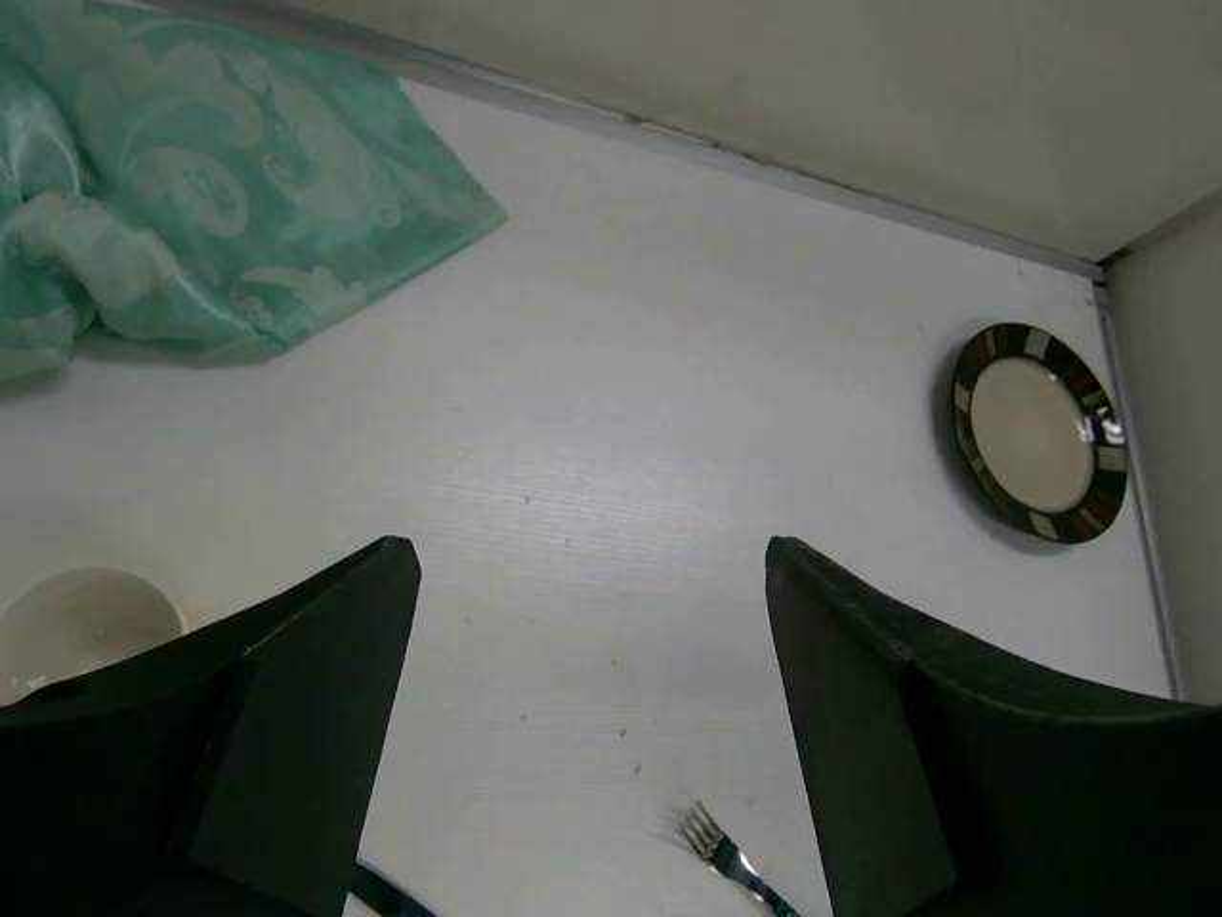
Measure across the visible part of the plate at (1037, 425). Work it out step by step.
Real size ≈ 22.2 cm
Edge pixels: (987, 328), (1091, 537)
Size in the image = √((1091 − 987)² + (537 − 328)²) = 233 px
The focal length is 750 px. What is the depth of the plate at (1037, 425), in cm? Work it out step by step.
Distance from the camera = focal length × real size / size in the image = 750 × 22.2 / 233 = 71.5 cm
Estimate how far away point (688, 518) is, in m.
0.567
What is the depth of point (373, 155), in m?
0.545
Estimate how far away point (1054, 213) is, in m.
0.804
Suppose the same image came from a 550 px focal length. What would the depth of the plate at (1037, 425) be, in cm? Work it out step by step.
Distance from the camera = focal length × real size / size in the image = 550 × 22.2 / 233 = 52.4 cm
